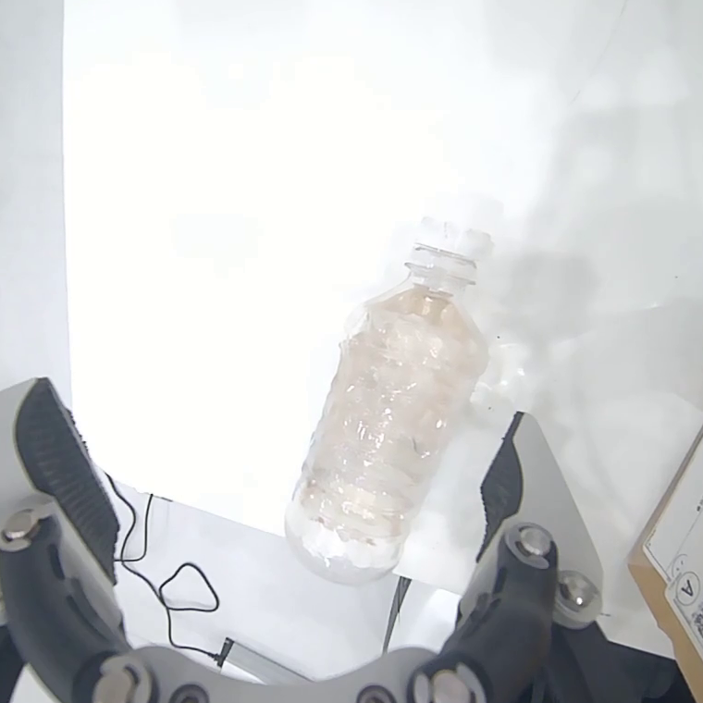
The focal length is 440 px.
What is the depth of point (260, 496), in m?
0.303
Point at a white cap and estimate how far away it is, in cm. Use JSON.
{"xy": [469, 243], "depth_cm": 21.6}
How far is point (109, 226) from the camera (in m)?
0.271
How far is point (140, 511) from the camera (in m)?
1.176
